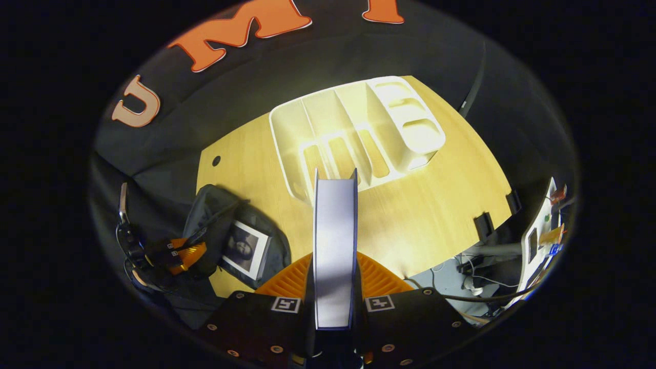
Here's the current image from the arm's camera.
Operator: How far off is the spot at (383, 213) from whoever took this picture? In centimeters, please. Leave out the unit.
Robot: 37.1
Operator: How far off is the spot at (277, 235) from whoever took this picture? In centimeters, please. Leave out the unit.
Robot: 40.2
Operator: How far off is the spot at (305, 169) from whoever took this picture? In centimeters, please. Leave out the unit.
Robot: 45.5
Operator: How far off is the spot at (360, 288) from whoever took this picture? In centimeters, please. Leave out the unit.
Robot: 8.3
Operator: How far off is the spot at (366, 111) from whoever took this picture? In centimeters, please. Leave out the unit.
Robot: 40.4
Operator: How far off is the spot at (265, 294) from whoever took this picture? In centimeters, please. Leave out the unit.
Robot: 6.8
